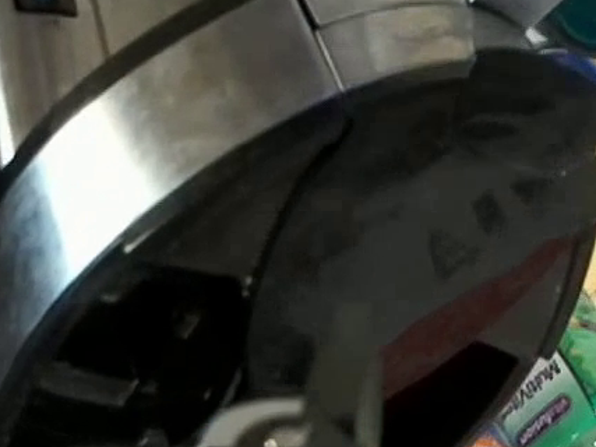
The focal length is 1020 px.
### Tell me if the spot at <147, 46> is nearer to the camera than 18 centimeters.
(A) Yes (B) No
B

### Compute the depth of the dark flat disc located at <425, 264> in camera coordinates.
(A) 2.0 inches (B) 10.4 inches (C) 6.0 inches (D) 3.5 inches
B

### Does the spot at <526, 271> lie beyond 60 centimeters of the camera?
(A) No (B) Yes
A

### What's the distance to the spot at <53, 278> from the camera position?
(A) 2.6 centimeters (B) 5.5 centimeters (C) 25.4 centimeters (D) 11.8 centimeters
C

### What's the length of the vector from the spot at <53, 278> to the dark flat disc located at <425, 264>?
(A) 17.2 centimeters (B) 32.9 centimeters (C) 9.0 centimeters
C

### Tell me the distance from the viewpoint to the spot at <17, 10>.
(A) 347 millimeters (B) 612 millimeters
A

